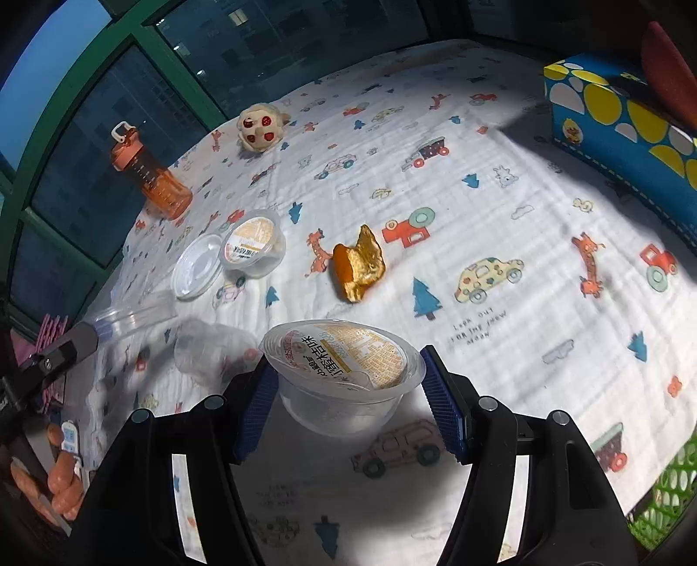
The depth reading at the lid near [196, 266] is 0.303 m.
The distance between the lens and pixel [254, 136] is 0.376 m.
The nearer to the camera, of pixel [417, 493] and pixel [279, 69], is pixel [417, 493].
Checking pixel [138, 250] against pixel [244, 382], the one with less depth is pixel [244, 382].
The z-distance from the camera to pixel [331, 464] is 0.134 m.
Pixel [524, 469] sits 0.088 m from the camera.
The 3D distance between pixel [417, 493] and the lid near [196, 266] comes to 0.331 m.
